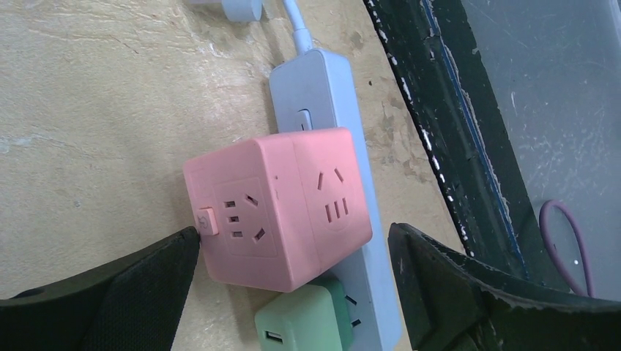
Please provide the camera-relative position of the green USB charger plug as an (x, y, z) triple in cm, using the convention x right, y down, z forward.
[-0.6, 7.0, 15.0]
